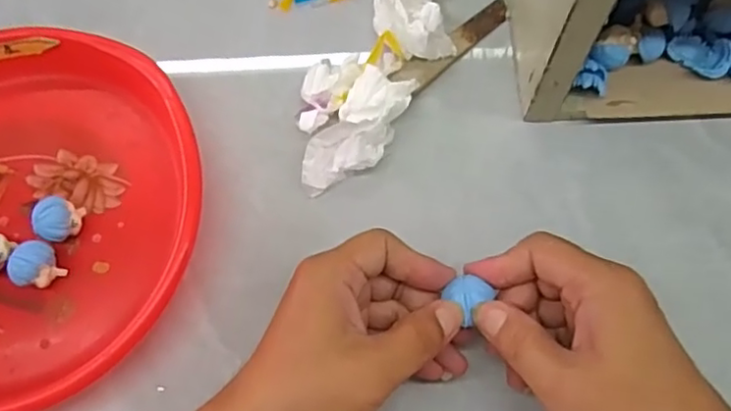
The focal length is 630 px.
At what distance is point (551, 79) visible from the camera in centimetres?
37.8

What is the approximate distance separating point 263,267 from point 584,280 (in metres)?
0.196

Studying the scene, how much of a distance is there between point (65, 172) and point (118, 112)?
0.054 metres

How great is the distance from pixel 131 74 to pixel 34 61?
0.080 meters

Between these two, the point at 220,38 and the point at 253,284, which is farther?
the point at 220,38

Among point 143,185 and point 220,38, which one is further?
point 220,38

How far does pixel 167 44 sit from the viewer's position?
463 millimetres

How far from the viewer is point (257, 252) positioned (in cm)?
39.9

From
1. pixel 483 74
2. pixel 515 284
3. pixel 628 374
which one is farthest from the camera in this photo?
pixel 483 74

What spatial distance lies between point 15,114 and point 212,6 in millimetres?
160

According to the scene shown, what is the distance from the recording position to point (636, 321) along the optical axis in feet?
0.916

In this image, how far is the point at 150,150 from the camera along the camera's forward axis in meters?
0.417

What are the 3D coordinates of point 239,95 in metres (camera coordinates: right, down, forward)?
(-0.086, -0.075, 0.425)

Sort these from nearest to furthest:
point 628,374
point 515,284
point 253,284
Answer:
1. point 628,374
2. point 515,284
3. point 253,284

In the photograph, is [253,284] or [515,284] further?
[253,284]

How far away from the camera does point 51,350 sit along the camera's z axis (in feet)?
1.228

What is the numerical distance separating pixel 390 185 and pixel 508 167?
0.256 ft

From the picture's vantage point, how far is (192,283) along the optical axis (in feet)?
1.284

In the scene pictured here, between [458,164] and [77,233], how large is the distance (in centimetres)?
24.8

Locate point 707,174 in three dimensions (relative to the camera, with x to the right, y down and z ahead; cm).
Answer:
(22.1, -2.1, 40.6)

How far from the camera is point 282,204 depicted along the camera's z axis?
1.339 ft

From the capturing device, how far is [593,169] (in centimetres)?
41.1

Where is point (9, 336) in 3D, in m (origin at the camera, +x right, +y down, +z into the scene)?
(-0.216, 0.080, 0.378)
